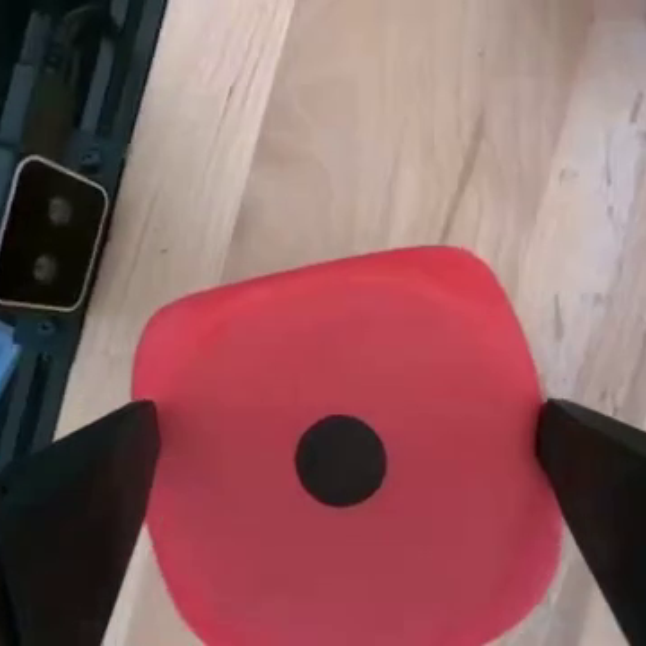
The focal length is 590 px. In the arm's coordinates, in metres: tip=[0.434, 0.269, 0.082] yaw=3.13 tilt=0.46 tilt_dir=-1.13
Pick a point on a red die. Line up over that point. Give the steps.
Red die: at (340, 462)
Where the gripper would land: (352, 427)
Offset right in the picture ≈ -0.002 m
Offset up in the picture ≈ -0.006 m
Picture right, in the arm's axes = (cos(yaw), sin(yaw)) = (cos(3.13), sin(3.13)) = (-1.000, 0.012)
Picture up, in the arm's axes = (-sin(yaw), cos(yaw)) = (-0.012, -1.000)
Move = offset right * picture right + offset up * picture up = -0.002 * (-1.000, 0.012) + (-0.006) * (-0.012, -1.000) = (0.002, 0.006) m
New position = tip + move = (0.434, 0.269) + (0.002, 0.006) = (0.436, 0.275) m
Distance to move = sqrt(0.002^2 + 0.006^2) = 0.006 m
Lined up before the move (within 0.02 m)? 0.006 < 0.02, so yes
